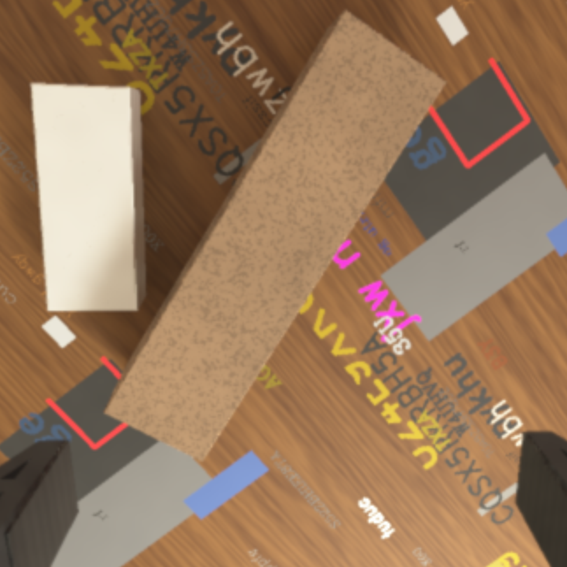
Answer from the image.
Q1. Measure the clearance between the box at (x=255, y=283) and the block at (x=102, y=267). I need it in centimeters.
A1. 1.2

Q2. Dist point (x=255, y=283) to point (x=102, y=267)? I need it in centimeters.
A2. 9.1

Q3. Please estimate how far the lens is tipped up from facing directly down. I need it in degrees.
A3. 15

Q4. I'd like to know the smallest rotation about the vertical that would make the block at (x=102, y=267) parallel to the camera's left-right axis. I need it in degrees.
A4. 89

